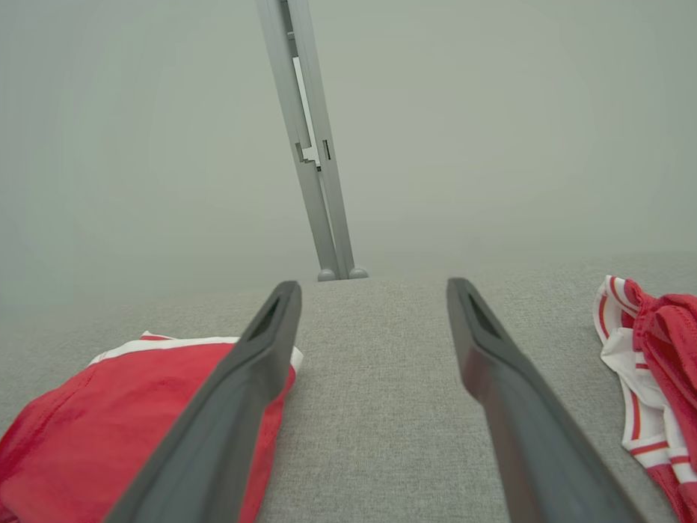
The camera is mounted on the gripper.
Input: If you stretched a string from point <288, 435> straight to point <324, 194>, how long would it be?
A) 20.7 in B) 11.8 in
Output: A)
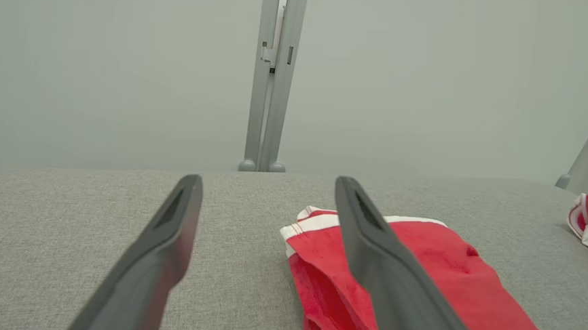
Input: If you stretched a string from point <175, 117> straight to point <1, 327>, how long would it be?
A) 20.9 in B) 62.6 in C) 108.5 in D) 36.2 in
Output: A)
